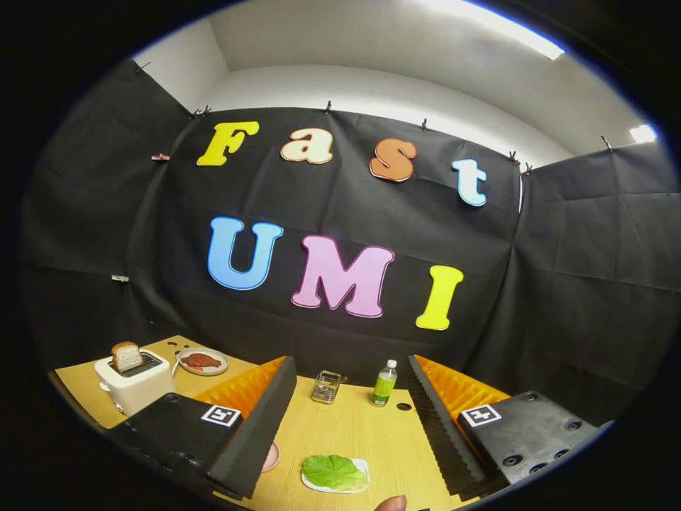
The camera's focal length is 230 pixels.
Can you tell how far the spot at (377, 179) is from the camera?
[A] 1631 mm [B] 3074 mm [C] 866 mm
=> C
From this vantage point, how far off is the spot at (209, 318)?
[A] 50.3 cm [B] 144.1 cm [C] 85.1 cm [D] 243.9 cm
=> C
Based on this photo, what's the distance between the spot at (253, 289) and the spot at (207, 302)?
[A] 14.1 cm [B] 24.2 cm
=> B
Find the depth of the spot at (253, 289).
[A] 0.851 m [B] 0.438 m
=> A
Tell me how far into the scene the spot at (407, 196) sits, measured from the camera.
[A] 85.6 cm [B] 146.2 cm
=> A
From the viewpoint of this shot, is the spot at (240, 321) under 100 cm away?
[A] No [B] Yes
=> B
